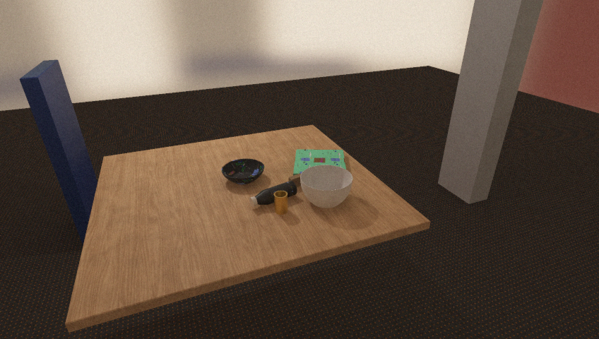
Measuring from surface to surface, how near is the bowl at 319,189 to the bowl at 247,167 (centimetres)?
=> 16.5 cm
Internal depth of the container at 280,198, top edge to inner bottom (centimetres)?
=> 5.4 cm
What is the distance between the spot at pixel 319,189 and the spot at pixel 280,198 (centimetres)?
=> 19.1 cm
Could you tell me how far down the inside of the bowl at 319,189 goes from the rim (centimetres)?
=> 8.3 cm
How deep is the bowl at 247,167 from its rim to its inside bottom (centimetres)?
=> 4.0 cm
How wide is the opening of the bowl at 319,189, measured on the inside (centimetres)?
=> 16.4 cm
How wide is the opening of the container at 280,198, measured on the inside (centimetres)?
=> 3.5 cm
